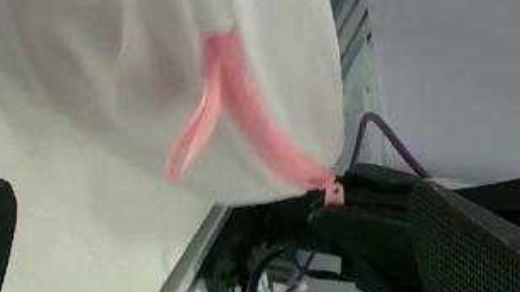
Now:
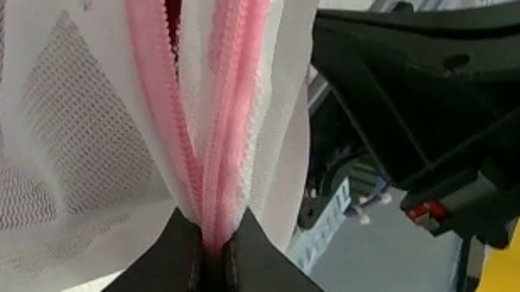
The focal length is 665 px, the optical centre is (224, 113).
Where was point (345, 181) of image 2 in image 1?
[263, 274]
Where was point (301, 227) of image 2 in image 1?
out of view
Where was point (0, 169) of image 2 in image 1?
out of view
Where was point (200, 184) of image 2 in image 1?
moved
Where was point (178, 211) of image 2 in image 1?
on the gripper
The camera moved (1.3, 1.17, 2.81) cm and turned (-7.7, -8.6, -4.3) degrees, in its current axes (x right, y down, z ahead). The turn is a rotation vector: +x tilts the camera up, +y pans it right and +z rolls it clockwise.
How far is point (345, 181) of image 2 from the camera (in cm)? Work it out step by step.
Same point in image 1: (263, 274)
Lens distortion: small
Corrected for the turn = (263, 274) rotated by (7.7, 8.6, 4.3) degrees = (354, 190)
Parallax in x = 354 - 345 = 9 px, too small to triangulate
Estimated depth ≈ 52.3 cm
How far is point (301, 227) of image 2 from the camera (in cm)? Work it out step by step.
Same point in image 1: out of view, so can't triangulate
Estimated depth ≈ 47.6 cm
